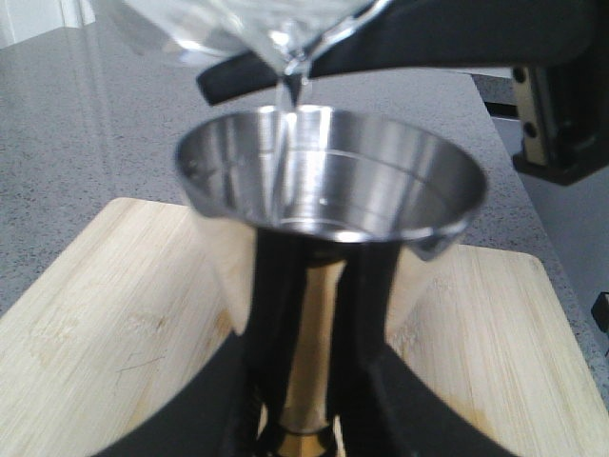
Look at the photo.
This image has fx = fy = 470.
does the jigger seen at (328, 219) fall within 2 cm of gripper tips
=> no
